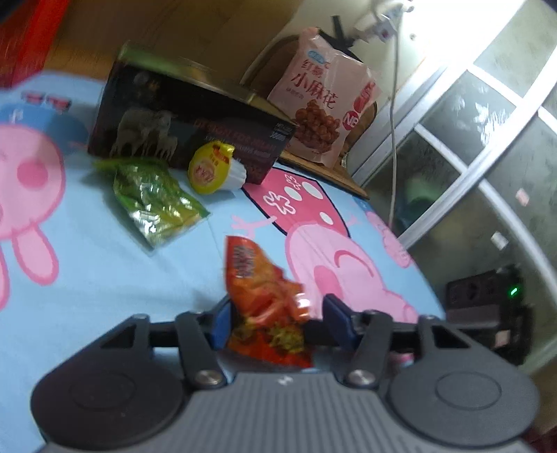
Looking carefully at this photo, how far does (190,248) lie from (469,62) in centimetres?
83.8

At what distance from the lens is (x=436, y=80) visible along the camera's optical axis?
21.43 inches

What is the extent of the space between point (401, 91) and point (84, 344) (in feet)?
2.643

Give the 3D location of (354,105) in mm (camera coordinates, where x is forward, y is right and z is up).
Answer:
(457, 139, 267)

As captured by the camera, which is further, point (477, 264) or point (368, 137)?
point (368, 137)

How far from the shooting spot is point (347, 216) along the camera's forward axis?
16.40 inches

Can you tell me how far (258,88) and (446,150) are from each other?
49.0 cm

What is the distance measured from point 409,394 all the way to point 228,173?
0.198m

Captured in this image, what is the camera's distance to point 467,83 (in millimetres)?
488

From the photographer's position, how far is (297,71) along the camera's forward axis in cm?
38.8

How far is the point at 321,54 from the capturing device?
1.239 feet

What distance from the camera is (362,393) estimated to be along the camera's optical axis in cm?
5.4

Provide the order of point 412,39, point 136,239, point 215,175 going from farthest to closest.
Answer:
point 412,39, point 215,175, point 136,239

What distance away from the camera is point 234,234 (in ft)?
0.697

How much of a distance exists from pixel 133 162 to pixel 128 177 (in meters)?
0.025

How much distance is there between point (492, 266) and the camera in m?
0.436

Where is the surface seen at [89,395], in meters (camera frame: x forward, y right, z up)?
(0.042, -0.049, -0.039)

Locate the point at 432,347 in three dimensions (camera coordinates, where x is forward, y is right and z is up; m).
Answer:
(0.069, 0.048, -0.035)

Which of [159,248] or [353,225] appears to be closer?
[159,248]

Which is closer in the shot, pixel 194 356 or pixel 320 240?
pixel 194 356

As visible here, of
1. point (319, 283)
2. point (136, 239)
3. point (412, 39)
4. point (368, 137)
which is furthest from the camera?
point (368, 137)

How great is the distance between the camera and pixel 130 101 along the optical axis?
14.9 cm

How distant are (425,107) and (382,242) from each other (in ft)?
1.504
